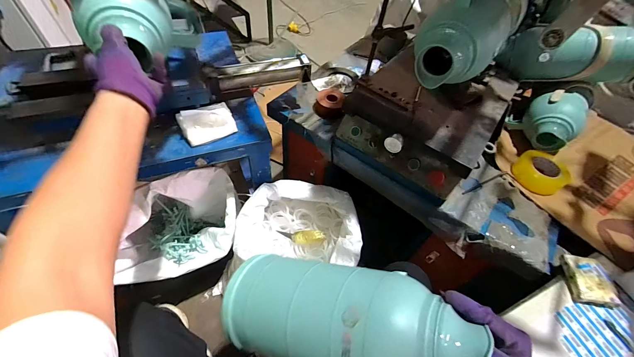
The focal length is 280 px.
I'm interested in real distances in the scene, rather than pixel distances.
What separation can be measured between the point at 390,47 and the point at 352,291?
108.3 cm

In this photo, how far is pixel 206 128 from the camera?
68.0 cm

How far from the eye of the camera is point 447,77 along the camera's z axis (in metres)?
0.500

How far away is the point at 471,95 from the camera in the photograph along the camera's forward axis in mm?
727

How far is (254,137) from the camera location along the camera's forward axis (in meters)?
0.738

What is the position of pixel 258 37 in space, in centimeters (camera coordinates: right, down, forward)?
(-48.5, -116.3, 229.6)

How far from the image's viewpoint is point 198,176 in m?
0.824

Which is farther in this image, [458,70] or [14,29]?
[14,29]

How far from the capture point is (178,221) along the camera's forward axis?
949 mm

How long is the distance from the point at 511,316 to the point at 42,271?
2.428ft

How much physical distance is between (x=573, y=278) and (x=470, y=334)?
48.2 cm

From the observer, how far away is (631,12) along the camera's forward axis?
1.599ft

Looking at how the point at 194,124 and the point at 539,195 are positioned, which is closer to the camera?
the point at 194,124

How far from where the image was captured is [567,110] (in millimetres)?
791

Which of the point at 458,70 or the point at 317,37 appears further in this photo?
the point at 317,37

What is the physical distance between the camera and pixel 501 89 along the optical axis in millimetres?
815

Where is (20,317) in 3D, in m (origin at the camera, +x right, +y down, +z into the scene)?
(-0.237, 0.111, 0.222)

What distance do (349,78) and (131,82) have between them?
0.796 metres

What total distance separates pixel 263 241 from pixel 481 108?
0.698 m

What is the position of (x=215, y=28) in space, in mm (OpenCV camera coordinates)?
(-773, -1142, 2118)

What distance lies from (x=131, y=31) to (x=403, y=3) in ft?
4.973

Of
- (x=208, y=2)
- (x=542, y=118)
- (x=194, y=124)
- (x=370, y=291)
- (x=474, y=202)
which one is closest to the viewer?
(x=370, y=291)

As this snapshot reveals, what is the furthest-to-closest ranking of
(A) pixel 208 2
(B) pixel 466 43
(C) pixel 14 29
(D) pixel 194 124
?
(A) pixel 208 2
(C) pixel 14 29
(D) pixel 194 124
(B) pixel 466 43
